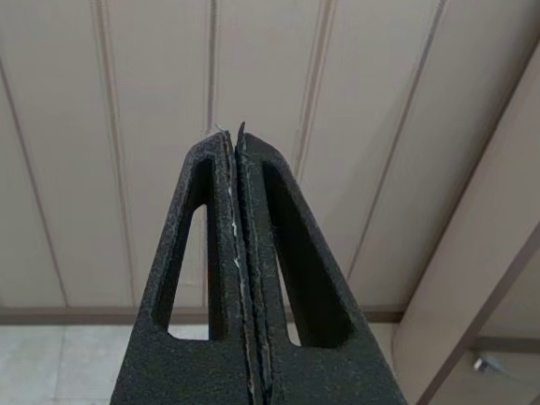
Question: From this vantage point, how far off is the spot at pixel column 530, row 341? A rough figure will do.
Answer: 118 centimetres from the camera.

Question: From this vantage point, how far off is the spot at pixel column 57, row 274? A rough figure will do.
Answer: 100 centimetres from the camera.

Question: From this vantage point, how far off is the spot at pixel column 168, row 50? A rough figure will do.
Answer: 69 centimetres from the camera.

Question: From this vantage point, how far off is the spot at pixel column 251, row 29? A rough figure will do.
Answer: 68 centimetres from the camera.

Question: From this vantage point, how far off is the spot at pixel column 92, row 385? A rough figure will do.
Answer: 103 centimetres from the camera.

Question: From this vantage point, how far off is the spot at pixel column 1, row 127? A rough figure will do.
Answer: 74 centimetres from the camera.

